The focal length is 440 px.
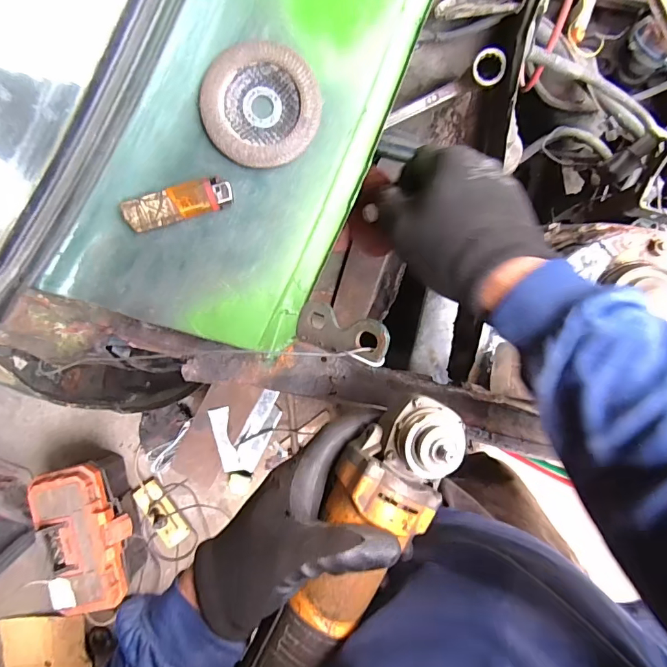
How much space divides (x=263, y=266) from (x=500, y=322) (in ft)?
0.583

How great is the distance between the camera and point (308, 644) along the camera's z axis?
0.280 meters

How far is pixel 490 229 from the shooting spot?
264 millimetres

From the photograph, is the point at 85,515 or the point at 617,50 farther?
the point at 85,515

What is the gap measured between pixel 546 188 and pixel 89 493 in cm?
137.1

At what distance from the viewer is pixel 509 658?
0.827ft

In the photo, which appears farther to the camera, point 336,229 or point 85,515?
point 85,515

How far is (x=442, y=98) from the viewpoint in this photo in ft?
1.340

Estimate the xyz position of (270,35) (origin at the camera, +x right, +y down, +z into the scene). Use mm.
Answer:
(-45, -214, 315)

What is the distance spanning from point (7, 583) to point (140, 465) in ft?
1.721

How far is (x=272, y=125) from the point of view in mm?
322

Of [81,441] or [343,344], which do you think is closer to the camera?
[343,344]

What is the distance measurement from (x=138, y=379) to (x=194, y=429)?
58.2cm

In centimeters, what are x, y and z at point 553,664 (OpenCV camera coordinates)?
(12.5, 18.8, 24.9)

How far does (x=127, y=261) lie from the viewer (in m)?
0.332

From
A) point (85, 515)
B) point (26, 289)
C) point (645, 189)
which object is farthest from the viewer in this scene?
point (85, 515)

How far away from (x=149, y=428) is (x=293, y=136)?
4.179 feet

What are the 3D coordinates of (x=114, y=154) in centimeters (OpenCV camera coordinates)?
(-15.5, -12.7, 31.0)

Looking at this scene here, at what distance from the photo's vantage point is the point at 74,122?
11.55 inches

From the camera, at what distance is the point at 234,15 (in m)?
0.310

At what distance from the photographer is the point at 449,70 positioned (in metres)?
0.431

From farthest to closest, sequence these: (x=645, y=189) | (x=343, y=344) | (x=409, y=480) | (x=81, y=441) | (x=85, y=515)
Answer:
(x=81, y=441) > (x=85, y=515) > (x=645, y=189) > (x=409, y=480) > (x=343, y=344)

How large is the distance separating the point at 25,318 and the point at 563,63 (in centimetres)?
55.3
